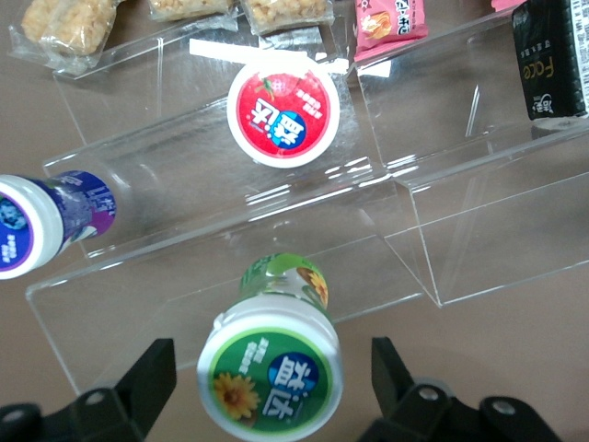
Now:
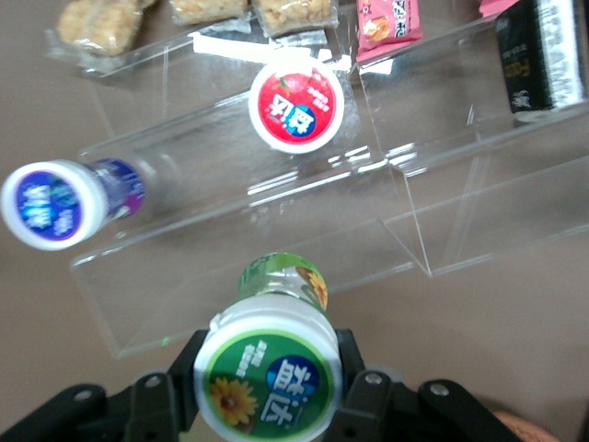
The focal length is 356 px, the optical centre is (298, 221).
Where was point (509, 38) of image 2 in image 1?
[529, 34]
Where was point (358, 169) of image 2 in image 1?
[358, 184]
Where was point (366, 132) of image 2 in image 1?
[366, 140]
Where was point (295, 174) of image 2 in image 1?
[287, 188]
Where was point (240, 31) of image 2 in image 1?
[226, 29]
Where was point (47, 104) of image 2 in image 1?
[15, 108]
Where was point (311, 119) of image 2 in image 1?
[301, 127]
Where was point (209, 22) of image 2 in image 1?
[191, 18]
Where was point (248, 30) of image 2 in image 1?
[234, 28]
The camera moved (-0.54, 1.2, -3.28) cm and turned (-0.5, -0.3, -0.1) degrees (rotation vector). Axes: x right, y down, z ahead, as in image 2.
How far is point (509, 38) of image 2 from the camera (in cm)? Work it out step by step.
Same point in image 1: (529, 34)
Lens distortion: small
With the camera's turn undone = (529, 34) rotated by (0.5, 0.3, 0.1) degrees = (533, 30)
Parallax in x = 533 − 509 = 24 px
Pixels from centre = 533 − 298 = 235 px
Depth = (focal length × move right − pixels from centre × move ahead) ÷ parallax = (356 × (-0.54) − 235 × (-3.28)) ÷ 24 = (-192.24 − (-770.8)) ÷ 24 = 578.56 ÷ 24 = 24.1 cm
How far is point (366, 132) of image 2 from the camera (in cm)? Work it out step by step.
Same point in image 1: (366, 140)
Lens distortion: small
With the camera's turn undone = (366, 140) rotated by (0.5, 0.3, 0.1) degrees = (368, 137)
Parallax in y = 137 − 132 = 5 px, too small to triangulate
Estimated depth ≈ 36.7 cm
